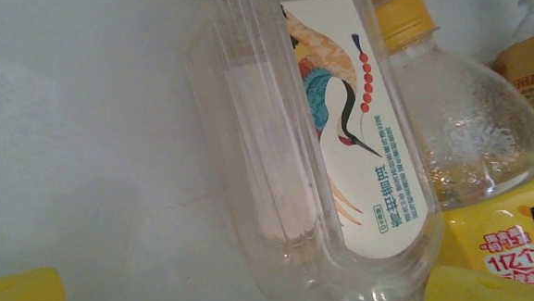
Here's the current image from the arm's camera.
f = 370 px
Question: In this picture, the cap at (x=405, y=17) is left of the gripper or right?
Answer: Right

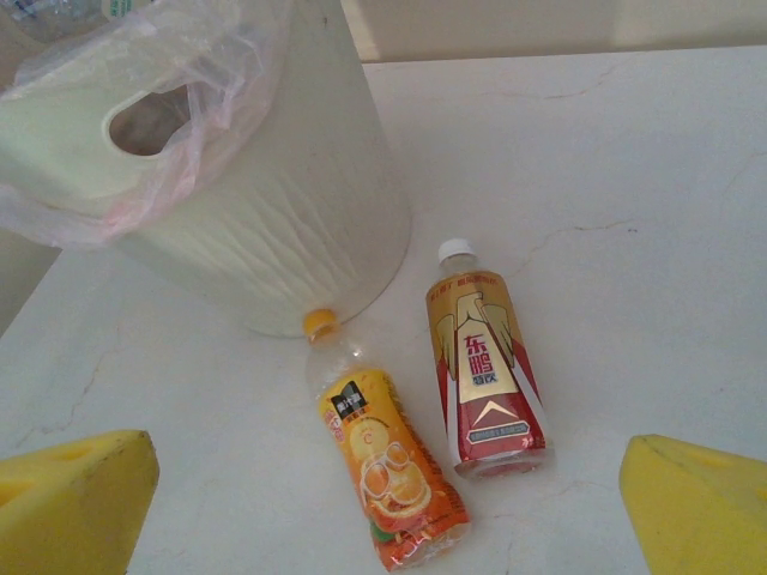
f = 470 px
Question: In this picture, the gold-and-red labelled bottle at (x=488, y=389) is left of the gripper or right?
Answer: Right

